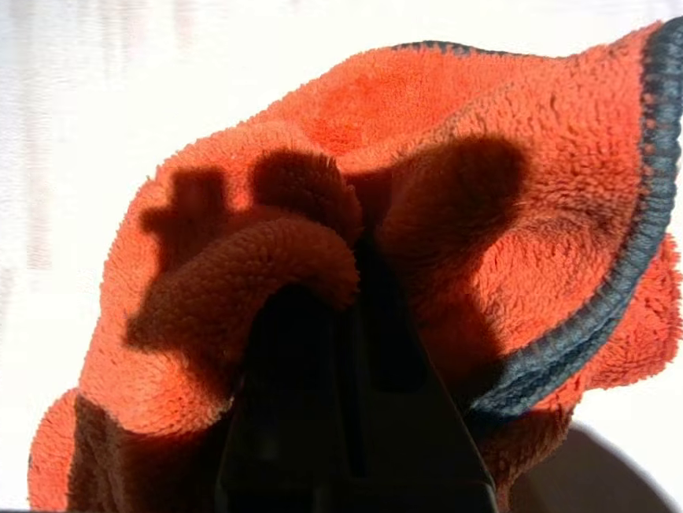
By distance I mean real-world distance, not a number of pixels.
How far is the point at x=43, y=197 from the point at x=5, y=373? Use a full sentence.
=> The actual distance between the point at x=43, y=197 and the point at x=5, y=373 is close to 62 millimeters.
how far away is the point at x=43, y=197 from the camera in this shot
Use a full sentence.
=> The range from the camera to the point at x=43, y=197 is 165 millimeters.
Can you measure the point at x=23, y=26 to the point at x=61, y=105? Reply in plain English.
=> Straight-line distance, the point at x=23, y=26 to the point at x=61, y=105: 26 millimeters.
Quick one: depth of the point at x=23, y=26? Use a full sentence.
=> Relative to the camera, the point at x=23, y=26 sits at a depth of 152 millimeters.
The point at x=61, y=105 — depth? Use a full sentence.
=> The camera sees the point at x=61, y=105 at a depth of 165 millimeters.
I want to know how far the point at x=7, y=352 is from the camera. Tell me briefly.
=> The point at x=7, y=352 sits 163 millimeters from the camera.
